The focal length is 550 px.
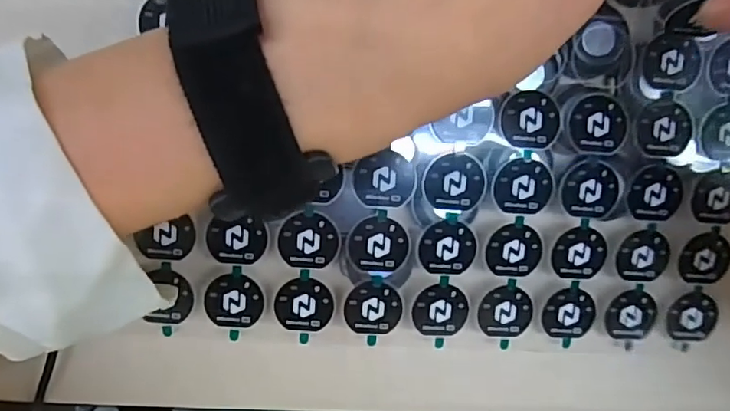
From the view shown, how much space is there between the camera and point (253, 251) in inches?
8.89

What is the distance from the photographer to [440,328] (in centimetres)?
24.3

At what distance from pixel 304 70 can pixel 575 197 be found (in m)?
0.152

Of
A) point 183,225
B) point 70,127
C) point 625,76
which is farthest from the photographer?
point 625,76

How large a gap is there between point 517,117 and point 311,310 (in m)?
0.117

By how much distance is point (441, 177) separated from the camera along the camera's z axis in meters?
0.231

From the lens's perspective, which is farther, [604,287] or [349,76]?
[604,287]

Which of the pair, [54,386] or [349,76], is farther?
[54,386]

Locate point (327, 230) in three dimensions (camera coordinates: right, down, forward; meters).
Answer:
(-0.016, 0.010, 0.228)

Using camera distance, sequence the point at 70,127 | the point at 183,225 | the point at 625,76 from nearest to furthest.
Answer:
the point at 70,127
the point at 183,225
the point at 625,76

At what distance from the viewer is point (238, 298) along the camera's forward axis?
0.228 metres

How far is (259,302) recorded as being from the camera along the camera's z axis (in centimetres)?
23.1

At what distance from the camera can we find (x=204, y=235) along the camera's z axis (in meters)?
0.223

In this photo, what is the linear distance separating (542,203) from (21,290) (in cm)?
19.4

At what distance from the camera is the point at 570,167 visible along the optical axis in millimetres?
239

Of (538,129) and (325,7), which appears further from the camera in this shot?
(538,129)

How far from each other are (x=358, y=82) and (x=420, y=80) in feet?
0.059

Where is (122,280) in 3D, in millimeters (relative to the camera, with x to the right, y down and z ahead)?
(-70, 21, 154)

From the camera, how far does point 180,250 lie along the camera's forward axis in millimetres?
222

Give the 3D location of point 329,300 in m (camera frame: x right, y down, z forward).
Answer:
(-0.015, 0.040, 0.233)

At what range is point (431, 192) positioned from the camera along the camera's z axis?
0.760 ft

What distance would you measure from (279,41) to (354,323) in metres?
0.138

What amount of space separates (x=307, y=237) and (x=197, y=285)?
0.050m
